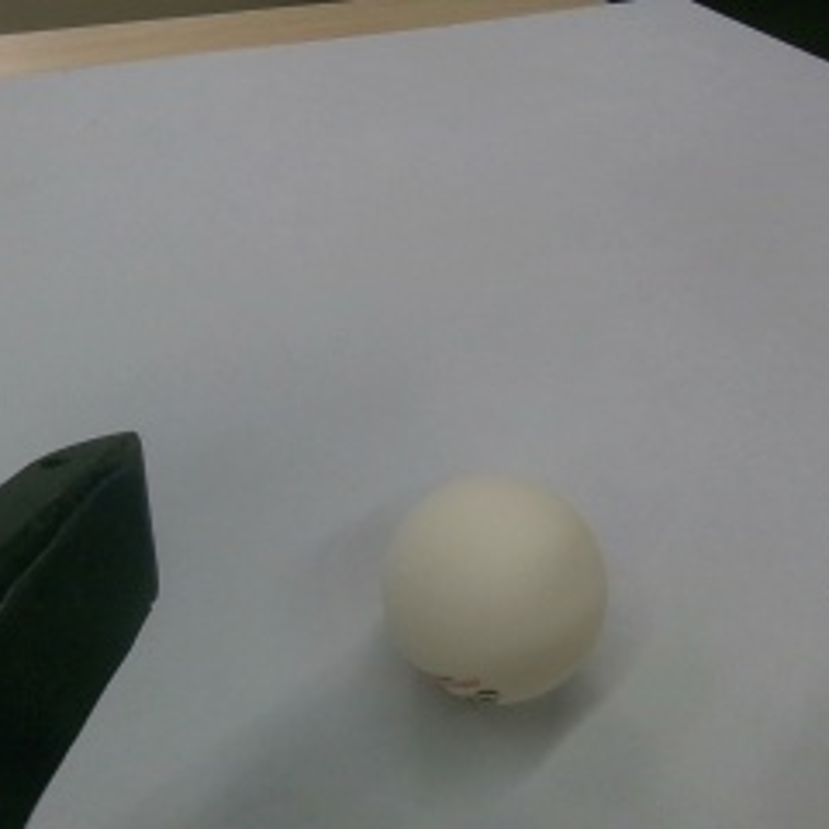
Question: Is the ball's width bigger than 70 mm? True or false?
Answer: False

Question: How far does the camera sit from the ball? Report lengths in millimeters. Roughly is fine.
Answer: 119

